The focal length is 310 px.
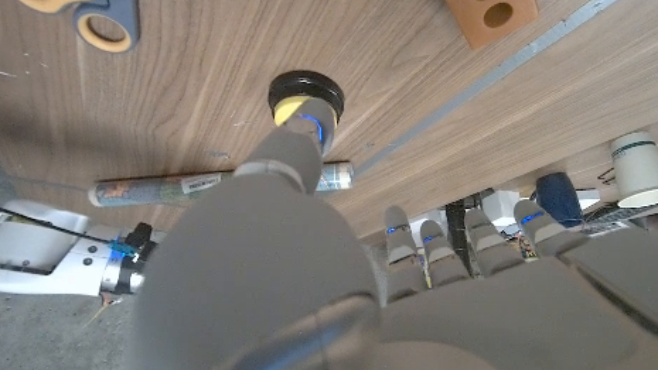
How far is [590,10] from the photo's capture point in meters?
0.258

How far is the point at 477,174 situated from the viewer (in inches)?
21.40

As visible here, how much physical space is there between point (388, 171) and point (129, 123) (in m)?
0.375

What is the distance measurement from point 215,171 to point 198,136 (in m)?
0.104

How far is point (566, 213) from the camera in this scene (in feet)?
1.973

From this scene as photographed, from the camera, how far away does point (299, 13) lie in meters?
0.287

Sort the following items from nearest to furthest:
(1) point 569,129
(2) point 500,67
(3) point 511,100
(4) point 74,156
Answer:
1. (2) point 500,67
2. (3) point 511,100
3. (1) point 569,129
4. (4) point 74,156

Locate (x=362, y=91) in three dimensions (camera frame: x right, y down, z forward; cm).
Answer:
(4.2, -10.1, 36.9)

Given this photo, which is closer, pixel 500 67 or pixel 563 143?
pixel 500 67

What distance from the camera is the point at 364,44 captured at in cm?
31.1

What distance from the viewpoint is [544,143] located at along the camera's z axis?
44.7 cm

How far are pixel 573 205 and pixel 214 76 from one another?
0.702 meters

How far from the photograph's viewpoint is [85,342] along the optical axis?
740mm

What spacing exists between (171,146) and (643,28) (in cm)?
57.9

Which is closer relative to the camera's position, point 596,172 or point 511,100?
point 511,100

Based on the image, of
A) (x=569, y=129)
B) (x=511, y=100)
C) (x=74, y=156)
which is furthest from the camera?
(x=74, y=156)

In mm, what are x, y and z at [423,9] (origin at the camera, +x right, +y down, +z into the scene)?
(84, -141, 272)

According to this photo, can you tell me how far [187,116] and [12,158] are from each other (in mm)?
326

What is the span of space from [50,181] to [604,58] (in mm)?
839

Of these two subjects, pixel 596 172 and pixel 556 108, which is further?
pixel 596 172

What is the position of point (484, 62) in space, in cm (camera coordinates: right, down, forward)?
(16.6, -11.9, 31.8)

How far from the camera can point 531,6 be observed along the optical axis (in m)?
0.219

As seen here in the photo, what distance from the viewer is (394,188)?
60.9 centimetres
